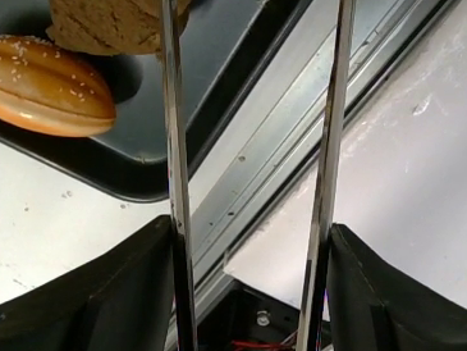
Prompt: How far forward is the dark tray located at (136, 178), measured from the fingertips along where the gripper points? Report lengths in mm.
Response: Roughly 122 mm ahead of the tips.

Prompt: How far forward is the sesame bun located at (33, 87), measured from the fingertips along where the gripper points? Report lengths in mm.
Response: Roughly 111 mm ahead of the tips.

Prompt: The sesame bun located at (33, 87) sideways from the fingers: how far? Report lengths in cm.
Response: From here, 11.4 cm left.

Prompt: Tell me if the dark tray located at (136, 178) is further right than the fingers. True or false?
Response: false

